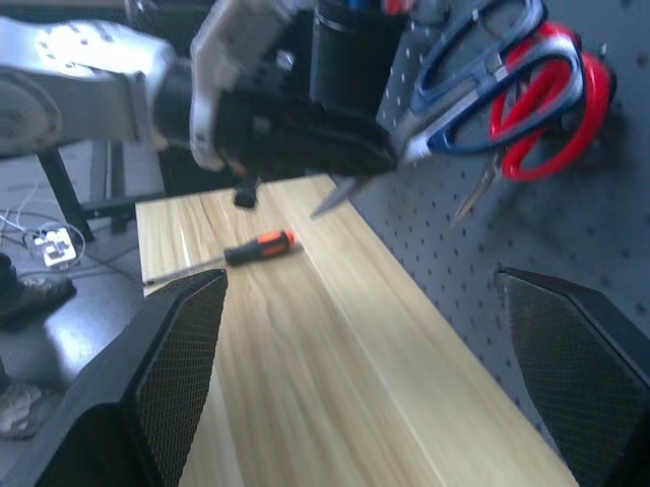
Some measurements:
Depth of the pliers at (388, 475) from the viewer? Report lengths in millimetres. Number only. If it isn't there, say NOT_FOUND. NOT_FOUND
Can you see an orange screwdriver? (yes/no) Yes
